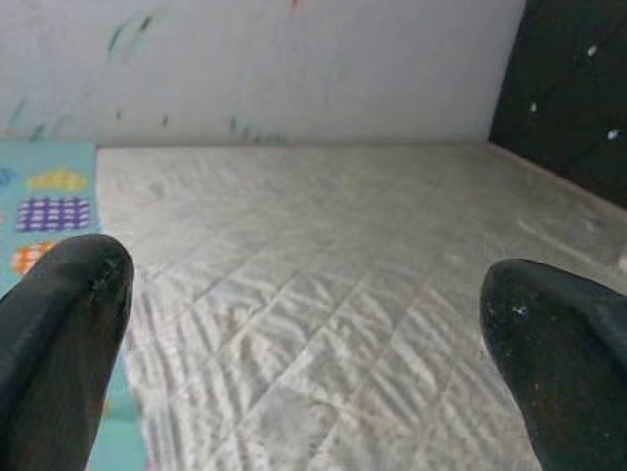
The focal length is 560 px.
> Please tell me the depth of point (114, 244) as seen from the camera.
9.2 centimetres
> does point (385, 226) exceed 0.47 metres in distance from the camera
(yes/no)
Yes
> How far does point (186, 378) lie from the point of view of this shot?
68.3 centimetres
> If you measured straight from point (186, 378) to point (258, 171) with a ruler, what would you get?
74.5 centimetres
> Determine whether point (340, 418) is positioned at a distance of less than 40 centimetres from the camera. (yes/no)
No
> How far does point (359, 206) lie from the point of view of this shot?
124.0 centimetres
